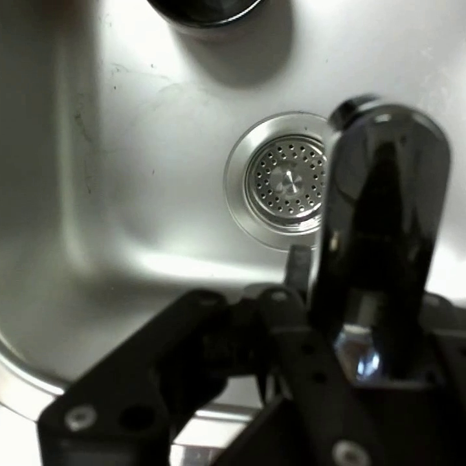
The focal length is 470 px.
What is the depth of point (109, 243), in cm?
42.5
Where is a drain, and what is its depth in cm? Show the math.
Location: (277, 164)
Endpoints: (269, 244), (280, 115)
Size in the image = √((280 − 269)² + (244 − 115)²) = 129 px
True size ≈ 11.5 cm
Distance = focal length × true size ÷ size in the image = 470 × 11.5 ÷ 129 = 41.9 cm
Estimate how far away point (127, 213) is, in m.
0.427
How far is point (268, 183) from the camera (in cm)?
41.9
